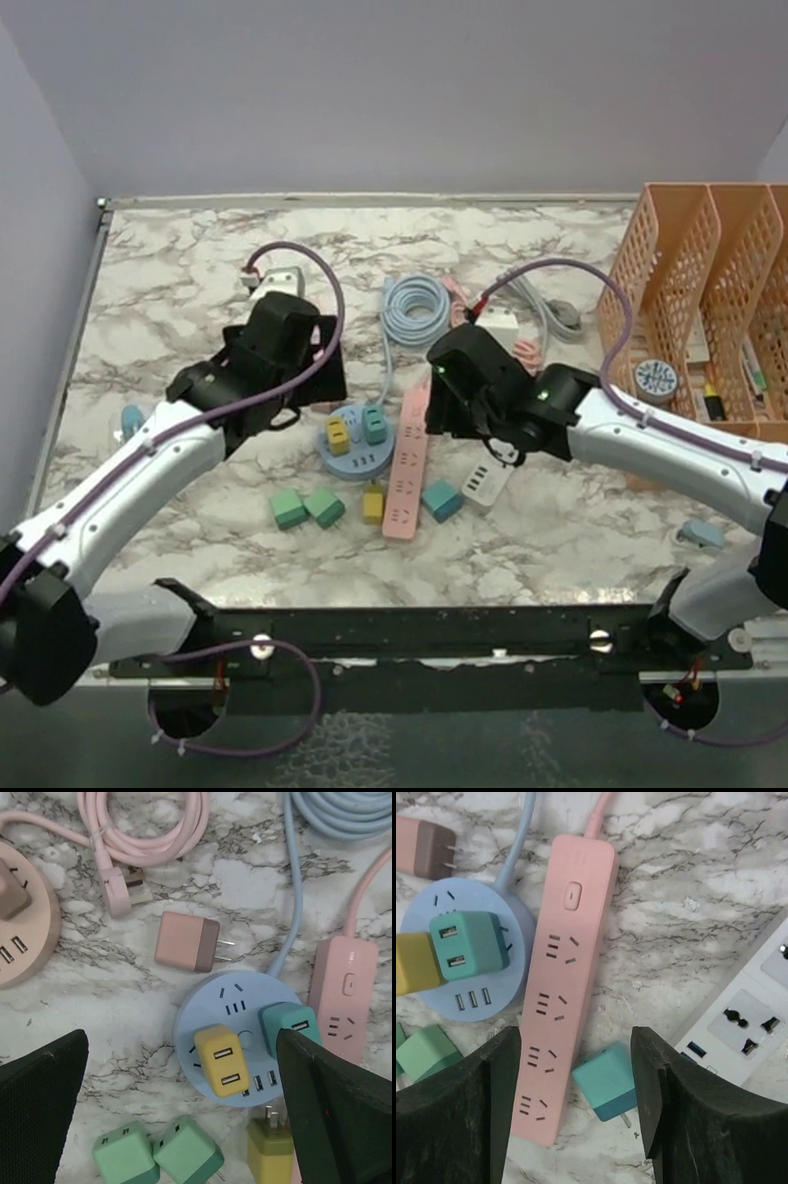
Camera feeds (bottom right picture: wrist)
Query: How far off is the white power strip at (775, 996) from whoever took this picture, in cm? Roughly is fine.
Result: 21
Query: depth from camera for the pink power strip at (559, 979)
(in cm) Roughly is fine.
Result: 25
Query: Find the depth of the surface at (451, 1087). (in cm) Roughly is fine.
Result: 8
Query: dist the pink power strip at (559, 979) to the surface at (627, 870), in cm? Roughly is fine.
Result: 9
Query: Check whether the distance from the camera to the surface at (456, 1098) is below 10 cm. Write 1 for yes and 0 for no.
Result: 1
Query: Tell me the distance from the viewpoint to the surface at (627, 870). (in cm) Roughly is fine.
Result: 25
